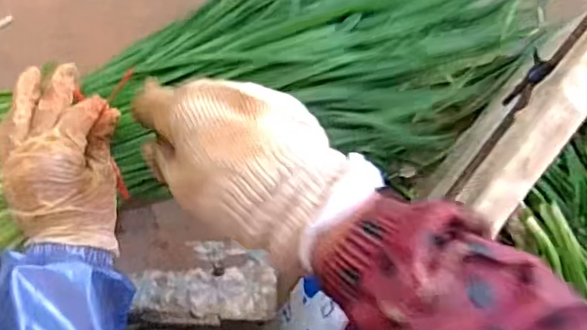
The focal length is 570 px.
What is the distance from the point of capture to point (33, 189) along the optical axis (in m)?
0.35

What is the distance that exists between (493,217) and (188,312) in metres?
0.24

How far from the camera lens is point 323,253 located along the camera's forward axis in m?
0.27

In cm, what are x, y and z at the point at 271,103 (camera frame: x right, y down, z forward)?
(-1.4, -3.4, 31.9)

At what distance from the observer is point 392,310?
245 millimetres

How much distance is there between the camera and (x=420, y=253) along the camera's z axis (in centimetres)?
24.5

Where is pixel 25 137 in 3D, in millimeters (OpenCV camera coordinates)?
(-185, -18, 368)

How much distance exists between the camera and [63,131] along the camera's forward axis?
0.36 m

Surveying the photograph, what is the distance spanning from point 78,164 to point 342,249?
192mm

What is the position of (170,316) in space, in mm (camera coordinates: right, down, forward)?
(-104, 124, 470)

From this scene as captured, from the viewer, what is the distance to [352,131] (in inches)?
19.25

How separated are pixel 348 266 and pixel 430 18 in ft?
0.93

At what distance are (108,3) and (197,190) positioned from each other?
28.9cm

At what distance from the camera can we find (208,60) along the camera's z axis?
428 millimetres

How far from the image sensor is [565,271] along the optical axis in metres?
0.62

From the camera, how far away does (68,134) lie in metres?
0.36
